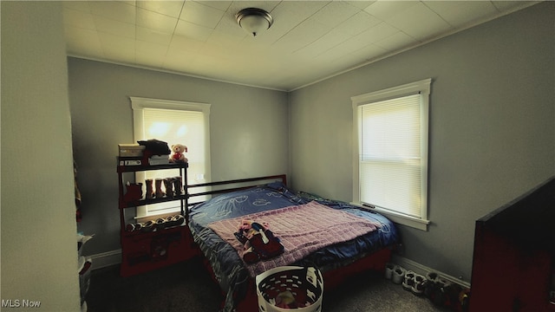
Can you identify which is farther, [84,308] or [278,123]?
[278,123]

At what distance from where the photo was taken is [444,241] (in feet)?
6.82

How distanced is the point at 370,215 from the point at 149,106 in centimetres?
313

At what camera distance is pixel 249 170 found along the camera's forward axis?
12.0 feet

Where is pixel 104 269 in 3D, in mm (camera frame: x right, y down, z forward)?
(-2037, 1343, 2477)

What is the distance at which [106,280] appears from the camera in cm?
227

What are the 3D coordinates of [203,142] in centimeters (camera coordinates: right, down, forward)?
(-112, -20, 318)

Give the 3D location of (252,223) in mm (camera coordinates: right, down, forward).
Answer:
(-235, 639, 1999)

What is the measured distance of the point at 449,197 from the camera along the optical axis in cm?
205

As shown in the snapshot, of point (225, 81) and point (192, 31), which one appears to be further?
point (225, 81)

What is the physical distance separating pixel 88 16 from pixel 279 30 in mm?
1536

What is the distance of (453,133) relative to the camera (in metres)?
2.00

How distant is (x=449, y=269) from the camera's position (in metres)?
2.05

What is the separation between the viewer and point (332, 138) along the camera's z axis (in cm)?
322

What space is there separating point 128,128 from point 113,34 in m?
1.14

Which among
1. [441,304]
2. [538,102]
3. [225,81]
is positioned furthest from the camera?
[225,81]

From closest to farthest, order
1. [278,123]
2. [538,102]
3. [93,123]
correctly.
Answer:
[538,102] → [93,123] → [278,123]

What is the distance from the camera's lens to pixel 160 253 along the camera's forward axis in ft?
8.16

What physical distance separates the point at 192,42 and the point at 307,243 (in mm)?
2235

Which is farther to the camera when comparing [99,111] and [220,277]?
[99,111]

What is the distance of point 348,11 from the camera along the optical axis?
1636 mm

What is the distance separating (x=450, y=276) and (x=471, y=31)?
89.8 inches

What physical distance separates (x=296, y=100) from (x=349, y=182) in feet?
5.88
